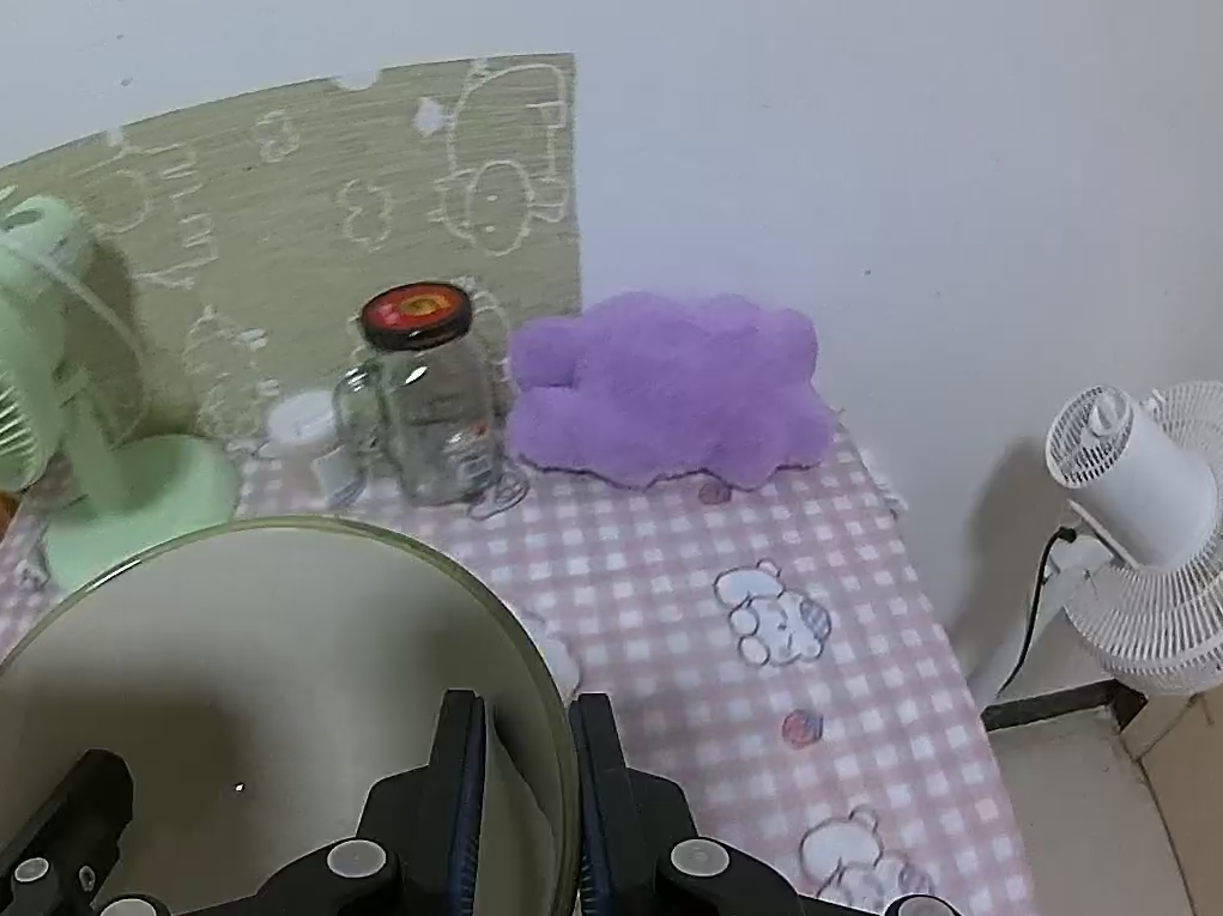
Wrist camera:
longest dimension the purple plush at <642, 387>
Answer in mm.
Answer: 210
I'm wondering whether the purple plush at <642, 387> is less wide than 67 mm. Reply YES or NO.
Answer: NO.
